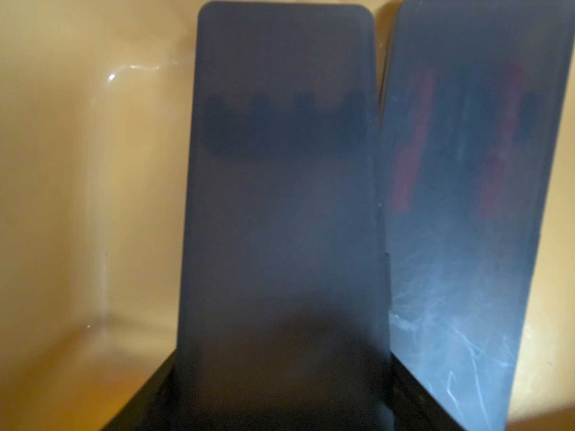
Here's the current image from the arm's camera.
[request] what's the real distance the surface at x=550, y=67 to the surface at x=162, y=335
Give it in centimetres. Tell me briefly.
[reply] The surface at x=550, y=67 and the surface at x=162, y=335 are 24 centimetres apart.
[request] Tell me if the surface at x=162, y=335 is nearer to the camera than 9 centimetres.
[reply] Nope
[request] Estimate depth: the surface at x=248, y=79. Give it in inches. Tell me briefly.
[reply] The distance from the camera to the surface at x=248, y=79 is 3 inches.
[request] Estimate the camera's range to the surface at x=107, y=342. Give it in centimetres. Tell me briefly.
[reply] The z-distance from the camera to the surface at x=107, y=342 is 16 centimetres.
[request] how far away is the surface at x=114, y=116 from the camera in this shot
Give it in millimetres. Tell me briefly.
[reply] The estimated depth of the surface at x=114, y=116 from the camera is 158 millimetres.
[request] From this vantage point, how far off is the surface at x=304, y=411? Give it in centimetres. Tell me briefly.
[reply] The z-distance from the camera to the surface at x=304, y=411 is 7 centimetres.
